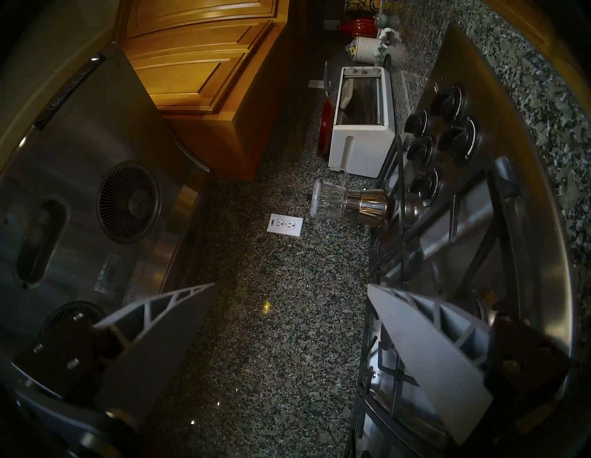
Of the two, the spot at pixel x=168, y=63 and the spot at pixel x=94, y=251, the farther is the spot at pixel x=168, y=63.
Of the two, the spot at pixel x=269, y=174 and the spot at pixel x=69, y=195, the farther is the spot at pixel x=269, y=174.
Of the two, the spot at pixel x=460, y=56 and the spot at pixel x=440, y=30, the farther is the spot at pixel x=440, y=30.
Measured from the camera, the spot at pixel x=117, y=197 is 50.5 cm away.
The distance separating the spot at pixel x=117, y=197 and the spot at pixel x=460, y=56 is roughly 74.1 cm.
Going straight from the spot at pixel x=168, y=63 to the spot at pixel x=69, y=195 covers 67.6 cm.
